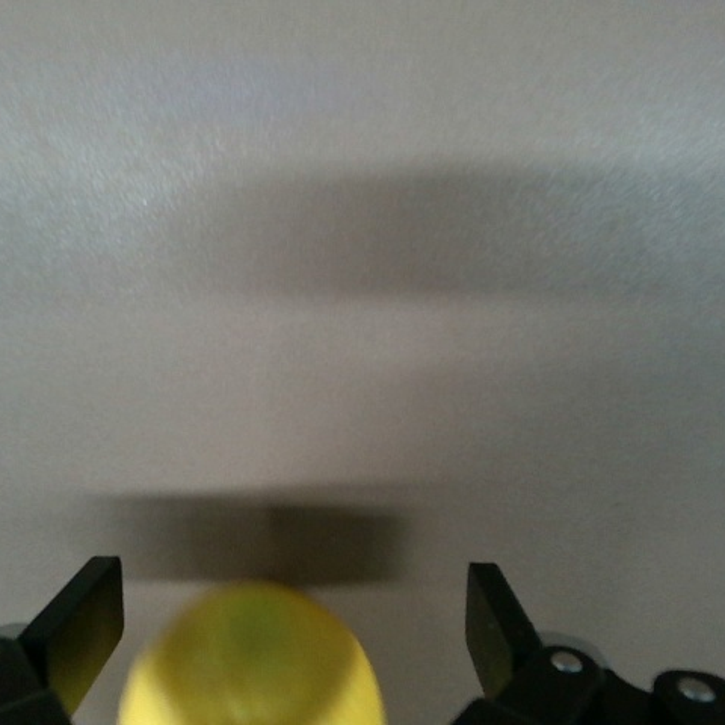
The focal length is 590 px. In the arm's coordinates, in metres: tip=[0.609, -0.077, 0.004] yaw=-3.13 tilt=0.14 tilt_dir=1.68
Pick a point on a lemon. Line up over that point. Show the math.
Lemon: at (249, 666)
Where the gripper would land: (295, 590)
Offset right in the picture: about -0.009 m
Offset up in the picture: about 0.004 m
Picture right, in the arm's axes = (cos(yaw), sin(yaw)) = (cos(-3.13), sin(-3.13)) = (-1.000, -0.012)
Picture up, in the arm's axes = (-sin(yaw), cos(yaw)) = (0.012, -1.000)
Move = offset right * picture right + offset up * picture up = -0.009 * (-1.000, -0.012) + 0.004 * (0.012, -1.000) = (0.009, -0.004) m
New position = tip + move = (0.609, -0.077) + (0.009, -0.004) = (0.618, -0.081) m
Length of the move = sqrt(0.009^2 + (-0.004)^2) = 0.010 m
Lined up before the move (within 0.02 m)? 0.010 < 0.02, so yes
